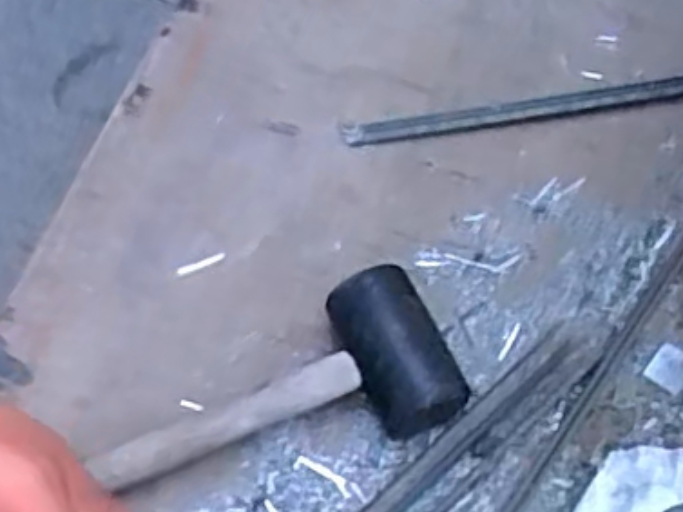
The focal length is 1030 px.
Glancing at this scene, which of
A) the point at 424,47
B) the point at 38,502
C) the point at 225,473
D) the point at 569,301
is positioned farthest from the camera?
the point at 424,47

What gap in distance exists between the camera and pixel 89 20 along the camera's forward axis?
1670 millimetres

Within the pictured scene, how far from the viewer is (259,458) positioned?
643mm

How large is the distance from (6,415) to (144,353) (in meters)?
0.251

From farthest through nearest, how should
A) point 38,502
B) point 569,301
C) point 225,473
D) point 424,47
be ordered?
point 424,47
point 569,301
point 225,473
point 38,502

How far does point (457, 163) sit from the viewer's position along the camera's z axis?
29.31 inches

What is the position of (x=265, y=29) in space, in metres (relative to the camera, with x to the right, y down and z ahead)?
(-0.058, -0.171, 0.777)

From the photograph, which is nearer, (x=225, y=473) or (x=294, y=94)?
(x=225, y=473)

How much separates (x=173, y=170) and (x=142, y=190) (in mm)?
26

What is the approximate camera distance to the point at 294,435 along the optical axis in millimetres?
653

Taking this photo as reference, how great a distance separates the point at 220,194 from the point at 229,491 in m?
0.206

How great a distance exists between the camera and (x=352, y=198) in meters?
0.726

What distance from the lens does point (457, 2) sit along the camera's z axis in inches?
31.40

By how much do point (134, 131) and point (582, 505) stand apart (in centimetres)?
39.6

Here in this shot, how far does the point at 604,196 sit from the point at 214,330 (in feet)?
0.962

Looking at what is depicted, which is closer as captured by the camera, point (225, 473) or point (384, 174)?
point (225, 473)

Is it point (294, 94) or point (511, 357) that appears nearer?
point (511, 357)

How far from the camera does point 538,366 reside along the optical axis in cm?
68.1

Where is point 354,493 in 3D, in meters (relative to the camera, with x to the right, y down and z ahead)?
(0.008, 0.147, 0.639)

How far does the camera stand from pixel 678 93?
774mm

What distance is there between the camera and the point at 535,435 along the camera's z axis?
2.163 ft

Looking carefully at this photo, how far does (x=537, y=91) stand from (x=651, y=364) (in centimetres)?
22.1

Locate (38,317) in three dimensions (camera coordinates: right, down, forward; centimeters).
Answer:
(-19.5, 4.0, 66.3)
